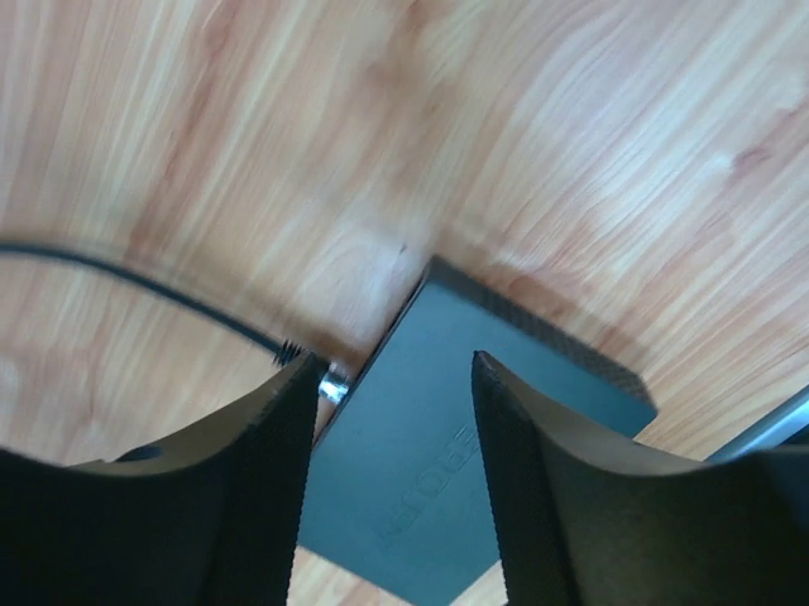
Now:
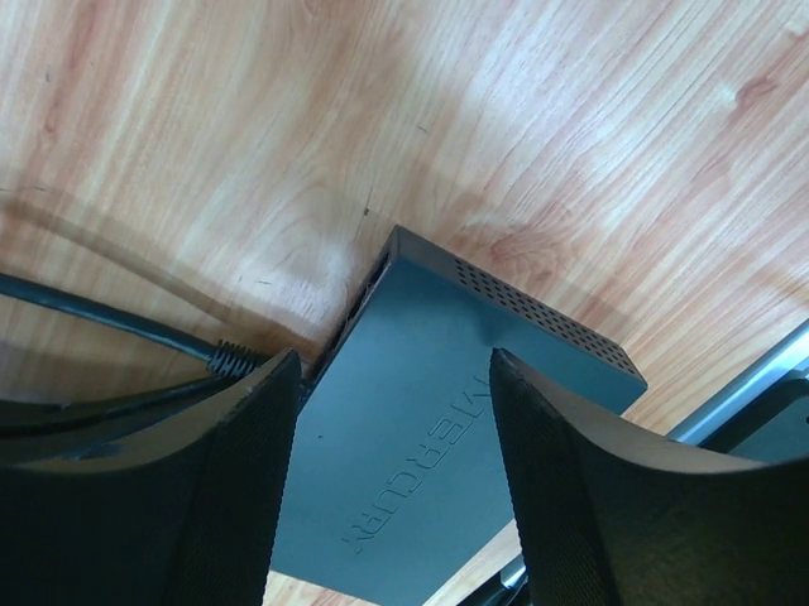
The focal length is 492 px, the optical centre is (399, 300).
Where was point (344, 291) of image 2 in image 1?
[383, 312]
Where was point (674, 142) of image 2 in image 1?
[676, 200]
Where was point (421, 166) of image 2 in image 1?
[450, 213]
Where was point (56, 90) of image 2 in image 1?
[175, 147]
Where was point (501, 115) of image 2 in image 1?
[518, 174]
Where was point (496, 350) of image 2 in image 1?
moved
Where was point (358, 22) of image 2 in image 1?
[401, 99]
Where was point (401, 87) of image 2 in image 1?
[434, 150]
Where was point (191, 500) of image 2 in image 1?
on the gripper
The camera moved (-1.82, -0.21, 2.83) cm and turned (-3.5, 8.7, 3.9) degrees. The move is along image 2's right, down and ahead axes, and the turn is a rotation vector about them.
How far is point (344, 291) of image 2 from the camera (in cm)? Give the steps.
Same point in image 1: (383, 312)
Lens distortion: small
Corrected for the turn = (383, 312) rotated by (3.5, -8.7, -3.9) degrees = (307, 286)
Parallax in x = 307 − 344 = -37 px
Pixels from centre = 307 − 399 = -92 px
Depth = (focal length × move right − pixels from centre × move ahead) / parallax = (492 × (-1.82) − (-92) × 2.83) / (-37) = (-895.44 − (-260.36)) / (-37) = -635.08 / (-37) = 17.2 cm
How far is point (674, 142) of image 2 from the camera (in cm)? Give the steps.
Same point in image 1: (676, 200)
Lens distortion: small
Corrected for the turn = (676, 200) rotated by (3.5, -8.7, -3.9) degrees = (580, 161)
Parallax in x = 580 − 674 = -94 px
Pixels from centre = 580 − 399 = 181 px
Depth = (focal length × move right − pixels from centre × move ahead) / parallax = (492 × (-1.82) − 181 × 2.83) / (-94) = (-895.44 − 512.23) / (-94) = -1407.67 / (-94) = 15.0 cm
